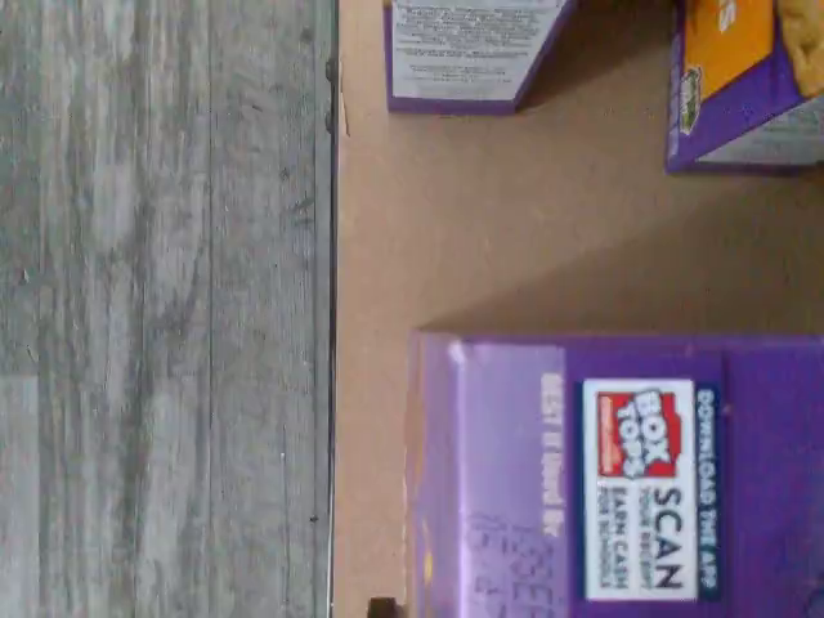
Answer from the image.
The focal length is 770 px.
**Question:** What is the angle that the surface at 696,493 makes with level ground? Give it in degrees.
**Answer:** 3

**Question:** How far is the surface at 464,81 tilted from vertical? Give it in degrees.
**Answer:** 0

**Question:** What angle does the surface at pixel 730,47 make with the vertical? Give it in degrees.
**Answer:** 1

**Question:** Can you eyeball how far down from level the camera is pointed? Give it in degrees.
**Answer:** 89

